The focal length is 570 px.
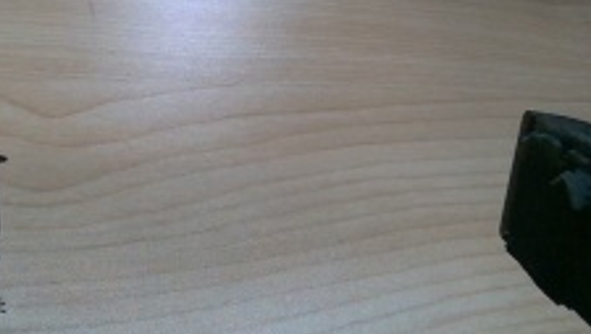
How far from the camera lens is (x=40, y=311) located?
115 mm

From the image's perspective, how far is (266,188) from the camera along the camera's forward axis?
0.519ft

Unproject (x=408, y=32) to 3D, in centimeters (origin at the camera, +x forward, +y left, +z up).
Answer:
(23.5, -4.4, 5.4)

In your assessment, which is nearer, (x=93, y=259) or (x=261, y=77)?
(x=93, y=259)

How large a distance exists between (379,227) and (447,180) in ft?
0.113

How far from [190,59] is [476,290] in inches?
4.19

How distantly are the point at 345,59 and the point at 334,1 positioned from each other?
37 mm

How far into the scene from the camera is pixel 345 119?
0.188 meters

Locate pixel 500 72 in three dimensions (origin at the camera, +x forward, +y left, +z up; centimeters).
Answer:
(23.6, -7.8, 3.7)

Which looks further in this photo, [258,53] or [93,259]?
[258,53]

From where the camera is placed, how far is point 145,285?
127mm

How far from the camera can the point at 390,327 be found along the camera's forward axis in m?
0.143

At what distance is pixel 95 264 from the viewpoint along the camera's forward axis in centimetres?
12.6

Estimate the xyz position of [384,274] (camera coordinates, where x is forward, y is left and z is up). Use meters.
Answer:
(0.153, -0.022, -0.027)

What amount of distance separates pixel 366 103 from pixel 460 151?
33mm

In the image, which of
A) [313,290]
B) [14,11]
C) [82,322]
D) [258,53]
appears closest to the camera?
[82,322]

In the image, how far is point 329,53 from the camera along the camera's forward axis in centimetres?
20.9

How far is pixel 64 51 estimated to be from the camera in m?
0.166

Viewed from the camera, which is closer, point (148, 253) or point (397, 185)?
point (148, 253)

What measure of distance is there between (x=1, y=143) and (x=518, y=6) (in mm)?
238

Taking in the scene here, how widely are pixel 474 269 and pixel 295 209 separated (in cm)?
5.0

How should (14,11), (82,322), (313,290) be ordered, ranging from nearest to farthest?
(82,322) → (313,290) → (14,11)

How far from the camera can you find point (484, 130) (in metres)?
0.208
